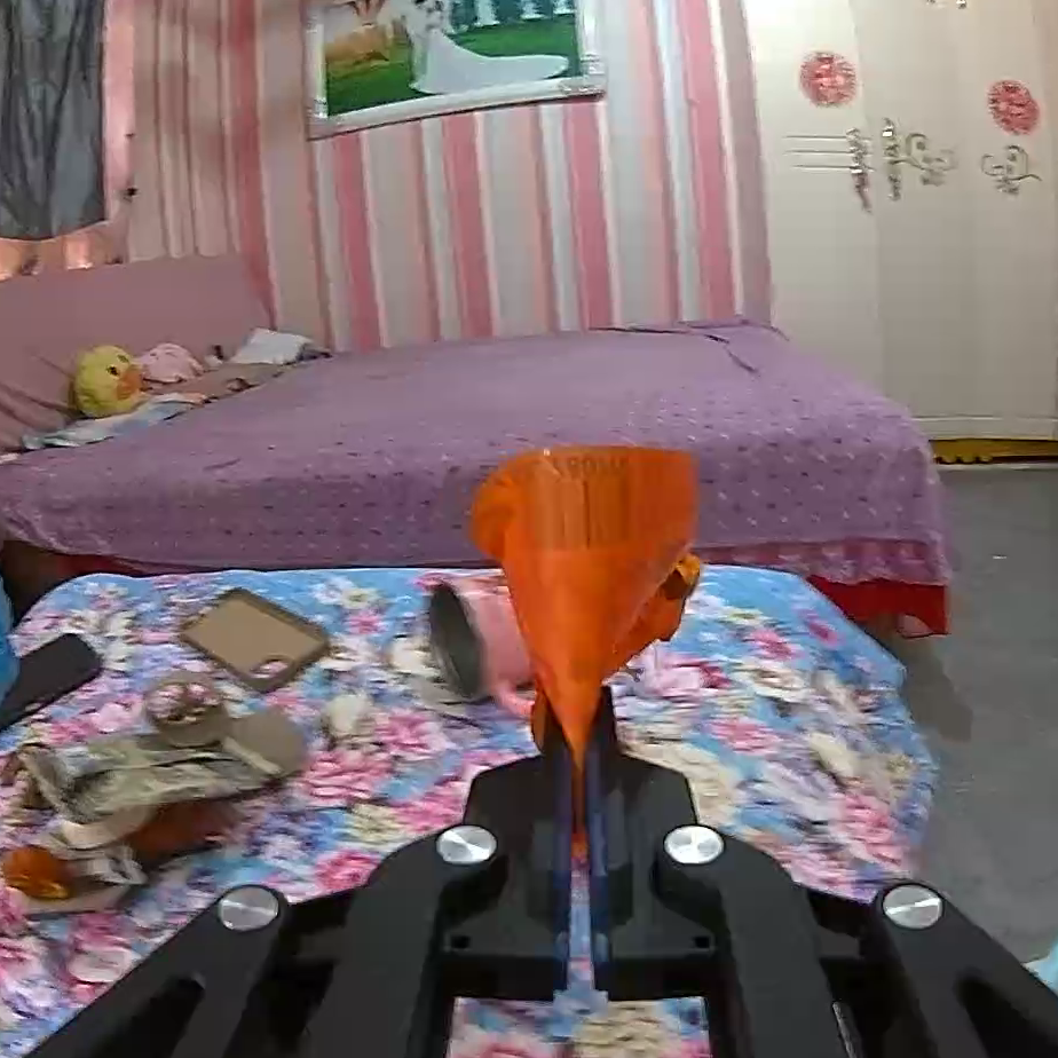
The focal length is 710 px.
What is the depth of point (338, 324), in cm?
298.7
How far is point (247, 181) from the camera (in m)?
2.76
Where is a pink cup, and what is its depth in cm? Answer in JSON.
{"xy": [479, 647], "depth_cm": 40.3}
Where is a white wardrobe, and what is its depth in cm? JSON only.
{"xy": [944, 207], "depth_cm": 205.5}
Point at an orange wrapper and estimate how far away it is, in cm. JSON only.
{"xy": [586, 533], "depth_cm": 10.9}
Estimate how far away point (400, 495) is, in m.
1.12
